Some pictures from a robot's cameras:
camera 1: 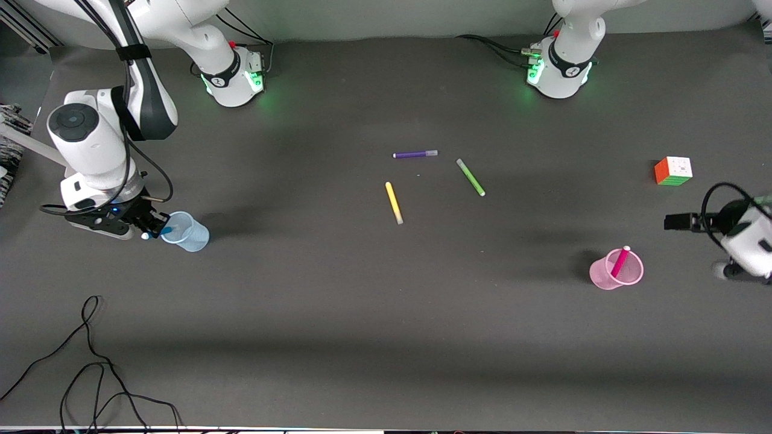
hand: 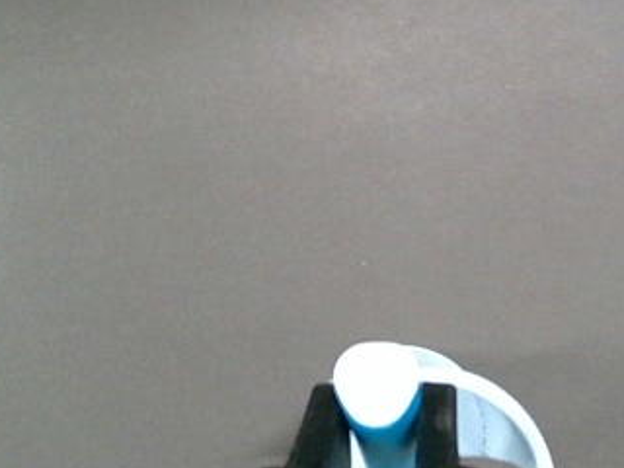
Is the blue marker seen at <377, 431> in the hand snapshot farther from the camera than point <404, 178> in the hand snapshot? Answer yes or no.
No
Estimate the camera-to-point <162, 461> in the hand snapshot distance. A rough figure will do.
35 cm
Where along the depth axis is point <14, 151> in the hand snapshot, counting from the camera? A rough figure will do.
35 cm
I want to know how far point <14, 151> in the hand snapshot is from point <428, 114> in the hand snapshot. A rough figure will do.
19 cm
